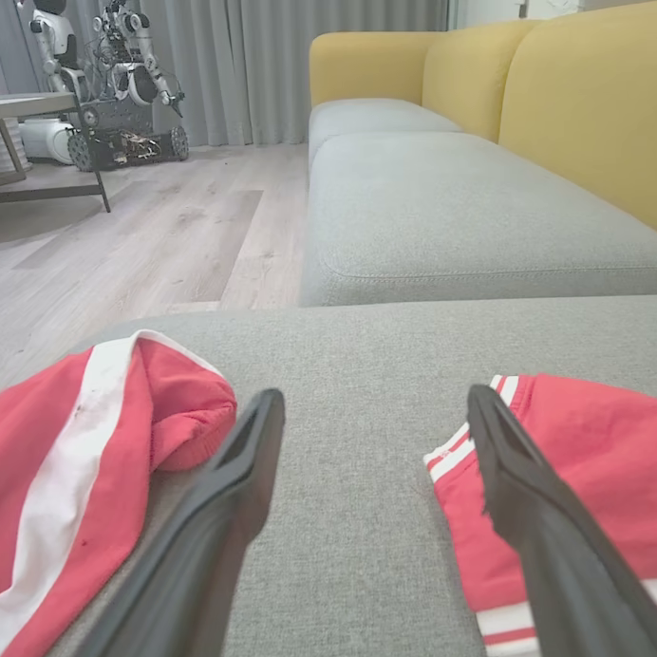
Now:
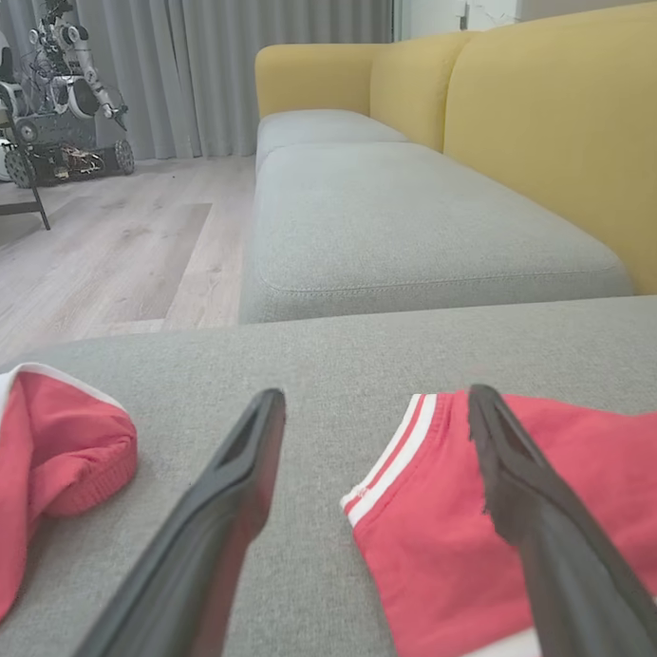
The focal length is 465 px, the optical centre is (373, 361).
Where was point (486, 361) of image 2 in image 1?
[560, 350]
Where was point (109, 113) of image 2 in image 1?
[167, 100]
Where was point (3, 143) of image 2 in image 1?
[66, 128]
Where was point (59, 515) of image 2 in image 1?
[172, 469]
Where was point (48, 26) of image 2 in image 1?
[112, 13]
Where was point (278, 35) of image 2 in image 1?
[333, 23]
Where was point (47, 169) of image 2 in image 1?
[107, 154]
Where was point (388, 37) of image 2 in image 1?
[443, 25]
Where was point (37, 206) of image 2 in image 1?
[99, 189]
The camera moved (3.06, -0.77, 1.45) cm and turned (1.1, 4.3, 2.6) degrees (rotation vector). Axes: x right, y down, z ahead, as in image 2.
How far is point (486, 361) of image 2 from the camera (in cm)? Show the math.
In image 1: (560, 350)
Lens distortion: small
Corrected for the turn = (560, 350) rotated by (-1.1, -4.3, -2.6) degrees = (520, 352)
Parallax in x = 520 - 486 = 34 px
Pixels from centre = 520 - 373 = 147 px
Depth = (focal length * move right - pixels from centre * move ahead) / parallax = (465 * 3.06 - 147 * 1.45) / 34 = (1422.9 - 213.15) / 34 = 1209.75 / 34 = 35.6 cm
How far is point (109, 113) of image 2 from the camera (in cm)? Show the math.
In image 1: (167, 100)
Lens distortion: too large to triangulate
Depth ~ 271.0 cm
